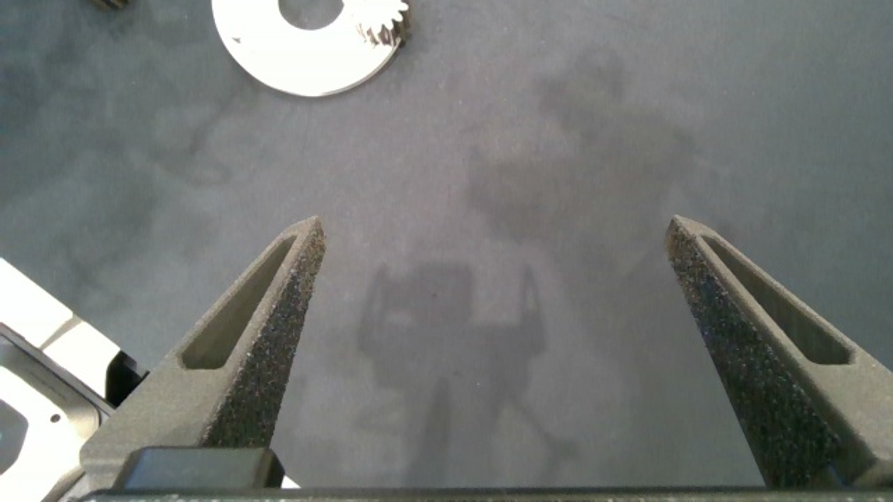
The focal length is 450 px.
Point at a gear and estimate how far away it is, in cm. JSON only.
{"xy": [392, 29], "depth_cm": 30.2}
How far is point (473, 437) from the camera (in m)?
0.32
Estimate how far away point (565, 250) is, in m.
0.33
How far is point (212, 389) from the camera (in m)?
0.07
